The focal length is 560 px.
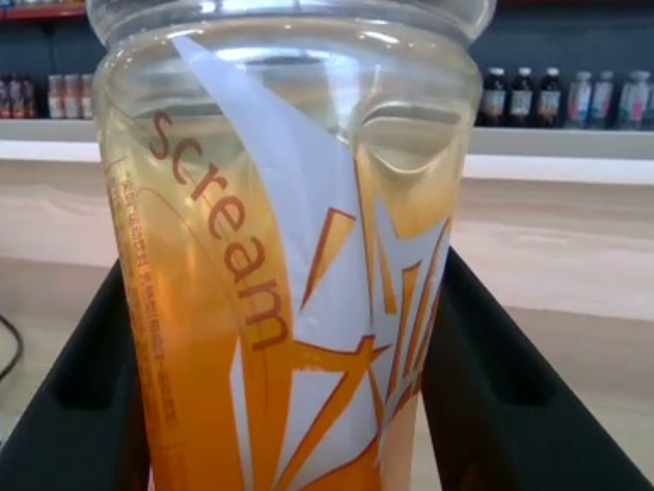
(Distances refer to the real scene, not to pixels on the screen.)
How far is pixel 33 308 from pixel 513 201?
426 mm

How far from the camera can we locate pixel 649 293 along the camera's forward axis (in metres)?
0.483

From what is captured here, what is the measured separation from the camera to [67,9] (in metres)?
1.719

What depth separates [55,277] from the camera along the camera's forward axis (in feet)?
1.761

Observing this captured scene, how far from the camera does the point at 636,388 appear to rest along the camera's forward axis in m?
0.426

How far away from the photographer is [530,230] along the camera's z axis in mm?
467

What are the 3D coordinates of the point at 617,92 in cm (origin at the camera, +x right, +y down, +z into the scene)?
(79.6, -42.3, 168.4)

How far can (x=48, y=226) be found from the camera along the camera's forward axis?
1.783ft

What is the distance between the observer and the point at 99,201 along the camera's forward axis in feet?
1.740

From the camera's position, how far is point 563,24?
173.5 centimetres

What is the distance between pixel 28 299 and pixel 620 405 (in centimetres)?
49.4

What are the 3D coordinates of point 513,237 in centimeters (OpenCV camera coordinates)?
(14.8, -0.6, 47.3)

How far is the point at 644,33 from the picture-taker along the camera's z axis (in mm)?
1712

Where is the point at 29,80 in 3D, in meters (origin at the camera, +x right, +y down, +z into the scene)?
(-1.067, -0.597, 1.878)

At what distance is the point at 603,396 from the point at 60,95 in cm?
192.1
